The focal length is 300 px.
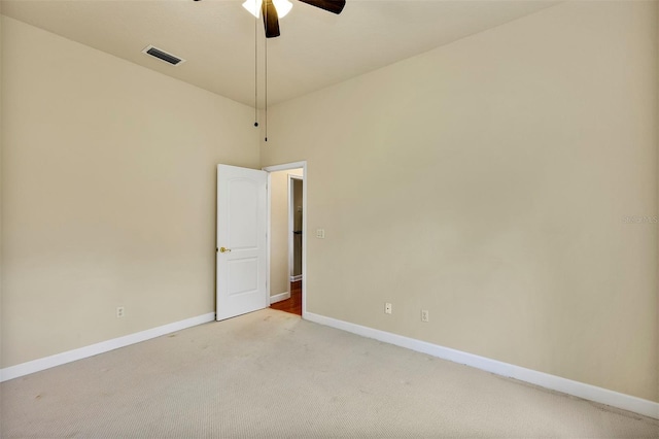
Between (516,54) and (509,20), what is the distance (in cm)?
29

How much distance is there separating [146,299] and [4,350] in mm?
1122

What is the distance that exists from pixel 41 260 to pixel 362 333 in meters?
3.25

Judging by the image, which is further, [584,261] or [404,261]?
[404,261]

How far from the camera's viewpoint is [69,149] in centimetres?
287

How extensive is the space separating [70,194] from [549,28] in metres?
4.47

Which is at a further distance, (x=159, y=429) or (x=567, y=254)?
(x=567, y=254)

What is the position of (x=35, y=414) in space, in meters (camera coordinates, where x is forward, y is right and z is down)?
(2.08, -2.04, 1.36)

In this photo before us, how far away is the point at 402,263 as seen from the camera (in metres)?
3.23

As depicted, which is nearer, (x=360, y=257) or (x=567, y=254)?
(x=567, y=254)

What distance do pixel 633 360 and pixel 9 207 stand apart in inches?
197

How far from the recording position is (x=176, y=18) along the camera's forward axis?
8.30 ft

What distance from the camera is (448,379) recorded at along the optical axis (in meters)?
2.56

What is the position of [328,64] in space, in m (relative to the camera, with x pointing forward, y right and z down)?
(3.29, -0.01, -1.70)

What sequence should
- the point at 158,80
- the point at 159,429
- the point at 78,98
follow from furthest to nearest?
the point at 158,80 → the point at 78,98 → the point at 159,429

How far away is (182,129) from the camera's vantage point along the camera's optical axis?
3.75 m

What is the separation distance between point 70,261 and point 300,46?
3034 millimetres

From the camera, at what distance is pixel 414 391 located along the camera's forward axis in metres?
2.39

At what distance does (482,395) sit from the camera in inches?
91.6

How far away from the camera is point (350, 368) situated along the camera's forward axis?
276 cm

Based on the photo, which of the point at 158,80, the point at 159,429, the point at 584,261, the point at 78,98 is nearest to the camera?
the point at 159,429

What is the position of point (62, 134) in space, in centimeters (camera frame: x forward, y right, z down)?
(283, -252, -80)

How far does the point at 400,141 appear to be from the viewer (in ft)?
10.7
